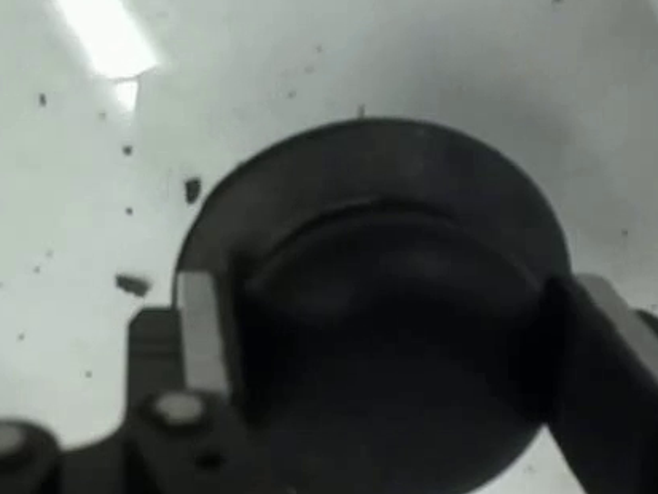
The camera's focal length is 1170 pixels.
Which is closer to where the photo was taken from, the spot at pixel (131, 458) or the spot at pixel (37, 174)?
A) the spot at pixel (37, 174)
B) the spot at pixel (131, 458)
B) the spot at pixel (131, 458)
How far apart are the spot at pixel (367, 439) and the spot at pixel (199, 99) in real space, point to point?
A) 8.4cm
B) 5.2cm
A) 8.4cm
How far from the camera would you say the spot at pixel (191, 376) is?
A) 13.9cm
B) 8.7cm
A) 13.9cm
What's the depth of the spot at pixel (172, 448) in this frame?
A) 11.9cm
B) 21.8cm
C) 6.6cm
A) 11.9cm
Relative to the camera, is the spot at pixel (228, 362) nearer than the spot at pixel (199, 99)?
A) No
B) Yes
B) Yes
